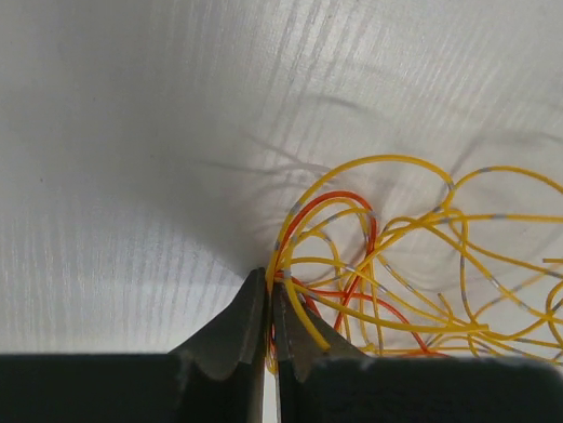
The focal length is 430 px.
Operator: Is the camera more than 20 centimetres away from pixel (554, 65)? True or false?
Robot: false
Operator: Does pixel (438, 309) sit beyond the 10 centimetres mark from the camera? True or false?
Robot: true
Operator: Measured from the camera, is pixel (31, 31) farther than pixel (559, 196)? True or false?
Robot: false
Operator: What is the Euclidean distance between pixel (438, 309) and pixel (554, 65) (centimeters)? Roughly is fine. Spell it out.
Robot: nine centimetres
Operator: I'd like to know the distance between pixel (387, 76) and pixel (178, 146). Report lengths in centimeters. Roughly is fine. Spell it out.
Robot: six centimetres
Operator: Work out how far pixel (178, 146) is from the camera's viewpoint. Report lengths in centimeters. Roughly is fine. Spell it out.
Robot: twelve centimetres
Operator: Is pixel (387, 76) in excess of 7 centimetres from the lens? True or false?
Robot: true
